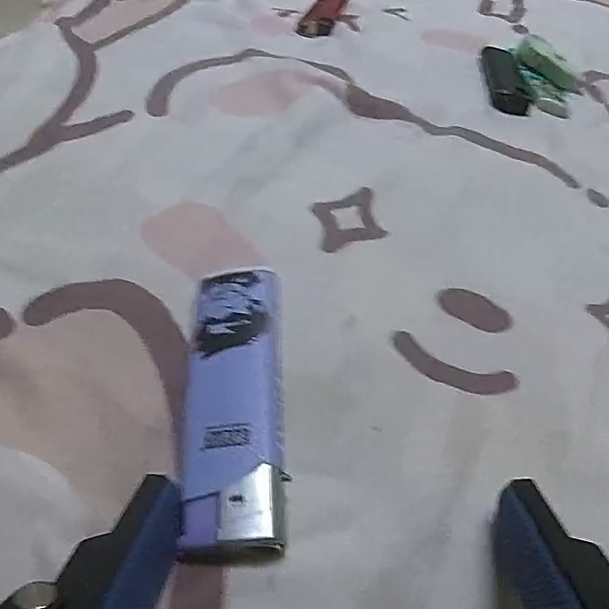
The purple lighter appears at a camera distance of 12 cm.
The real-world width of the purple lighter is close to 2 cm.
